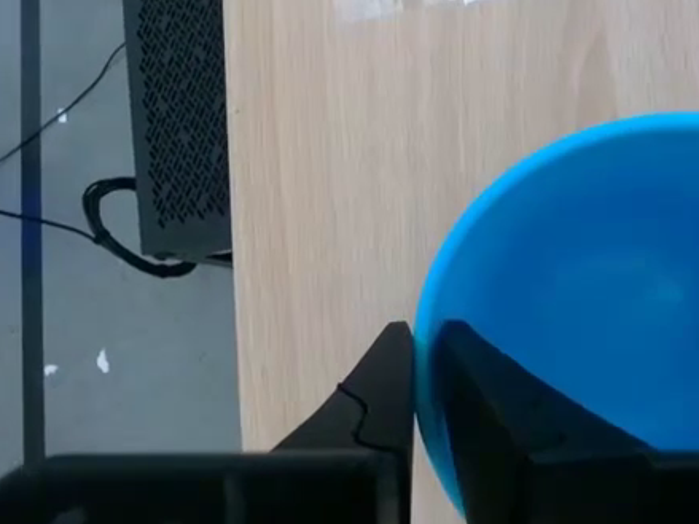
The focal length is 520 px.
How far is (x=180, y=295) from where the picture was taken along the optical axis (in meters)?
1.272

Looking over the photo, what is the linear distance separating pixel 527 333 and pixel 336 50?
124 millimetres

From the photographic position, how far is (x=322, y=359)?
186 mm

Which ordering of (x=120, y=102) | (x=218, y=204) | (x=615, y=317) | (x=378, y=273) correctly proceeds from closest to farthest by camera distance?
(x=615, y=317) < (x=378, y=273) < (x=218, y=204) < (x=120, y=102)

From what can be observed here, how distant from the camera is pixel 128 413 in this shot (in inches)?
51.42

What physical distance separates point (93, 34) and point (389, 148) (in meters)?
1.482

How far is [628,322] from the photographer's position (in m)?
0.132

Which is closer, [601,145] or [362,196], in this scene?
[601,145]

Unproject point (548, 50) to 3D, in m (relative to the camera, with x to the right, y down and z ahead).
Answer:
(0.068, -0.072, 0.170)

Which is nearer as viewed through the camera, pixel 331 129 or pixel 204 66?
pixel 331 129

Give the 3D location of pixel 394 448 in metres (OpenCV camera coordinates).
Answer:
(0.005, 0.021, 0.059)

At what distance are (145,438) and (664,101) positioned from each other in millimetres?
1365

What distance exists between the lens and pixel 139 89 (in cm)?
69.9

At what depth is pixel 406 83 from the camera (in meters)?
0.183

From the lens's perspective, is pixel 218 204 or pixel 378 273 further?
pixel 218 204

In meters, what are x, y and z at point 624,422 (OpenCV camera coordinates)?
(0.073, 0.043, 0.132)

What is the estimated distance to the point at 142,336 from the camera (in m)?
1.301

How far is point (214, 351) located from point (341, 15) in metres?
1.135

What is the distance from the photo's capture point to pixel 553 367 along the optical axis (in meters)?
0.137

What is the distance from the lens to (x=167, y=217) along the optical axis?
0.677 m

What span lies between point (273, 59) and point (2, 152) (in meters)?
1.576

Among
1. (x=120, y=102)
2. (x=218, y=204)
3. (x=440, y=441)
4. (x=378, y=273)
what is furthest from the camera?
(x=120, y=102)

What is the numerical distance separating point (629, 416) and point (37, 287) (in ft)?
5.089
